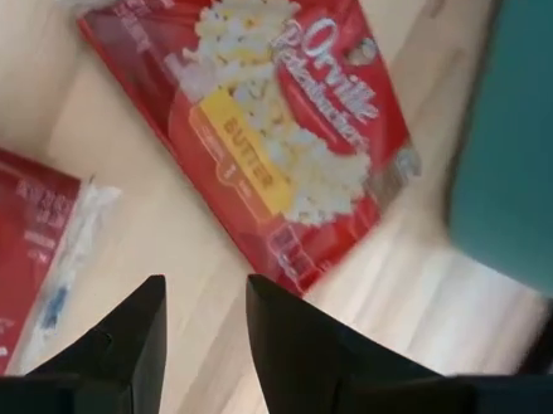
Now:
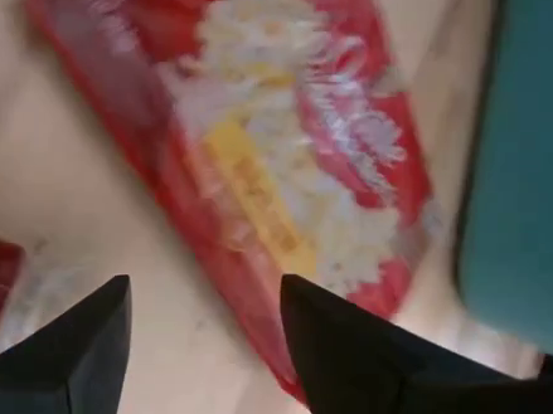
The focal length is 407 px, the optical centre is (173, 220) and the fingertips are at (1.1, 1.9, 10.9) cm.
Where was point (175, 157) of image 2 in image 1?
[180, 120]
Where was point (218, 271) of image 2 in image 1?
[213, 198]
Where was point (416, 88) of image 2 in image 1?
[400, 52]
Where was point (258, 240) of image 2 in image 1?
[244, 178]
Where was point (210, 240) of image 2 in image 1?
[207, 177]
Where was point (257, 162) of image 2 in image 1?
[242, 121]
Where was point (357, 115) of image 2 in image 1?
[331, 81]
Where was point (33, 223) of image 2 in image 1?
[88, 163]
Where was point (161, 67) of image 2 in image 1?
[169, 58]
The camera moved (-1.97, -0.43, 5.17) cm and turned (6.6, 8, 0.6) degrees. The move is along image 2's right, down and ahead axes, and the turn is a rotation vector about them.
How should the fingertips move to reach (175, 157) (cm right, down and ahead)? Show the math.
Same point in image 1: (180, 120)
Lens distortion: small
Corrected for the turn = (180, 120) rotated by (-6.6, -8, -0.6) degrees = (123, 168)
Parallax in x = 123 - 175 = -52 px
Pixels from centre = 123 - 173 = -50 px
Depth = (focal length · move right - pixels from centre · move ahead) / parallax = (407 · (-1.97) - (-50) · 5.17) / (-52) = (-801.79 - (-258.5)) / (-52) = -543.29 / (-52) = 10.4 cm
Right of the camera = (x - centre x) · depth / focal length = (175 - 173) · 10.4 / 407 = 0.1 cm
Down from the camera = (y - centre y) · depth / focal length = (157 - 220) · 10.4 / 407 = -1.6 cm
Offset = (right, down, depth) - fingertips = (0.1, -1.6, 10.4) - (1.1, 1.9, 10.9) = (-1.0, -3.5, -0.5) cm
Between the fingers? no
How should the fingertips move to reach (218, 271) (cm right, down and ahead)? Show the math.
Same point in image 1: (213, 198)
Lens distortion: small
Corrected for the turn = (213, 198) rotated by (-6.6, -8, -0.6) degrees = (156, 245)
Parallax in x = 156 - 218 = -62 px
Pixels from centre = 156 - 173 = -17 px
Depth = (focal length · move right - pixels from centre · move ahead) / parallax = (407 · (-1.97) - (-17) · 5.17) / (-62) = (-801.79 - (-87.89)) / (-62) = -713.9 / (-62) = 11.5 cm
Right of the camera = (x - centre x) · depth / focal length = (218 - 173) · 11.5 / 407 = 1.3 cm
Down from the camera = (y - centre y) · depth / focal length = (271 - 220) · 11.5 / 407 = 1.4 cm
Offset = (right, down, depth) - fingertips = (1.3, 1.4, 11.5) - (1.1, 1.9, 10.9) = (0.2, -0.5, 0.6) cm
Between the fingers? maybe
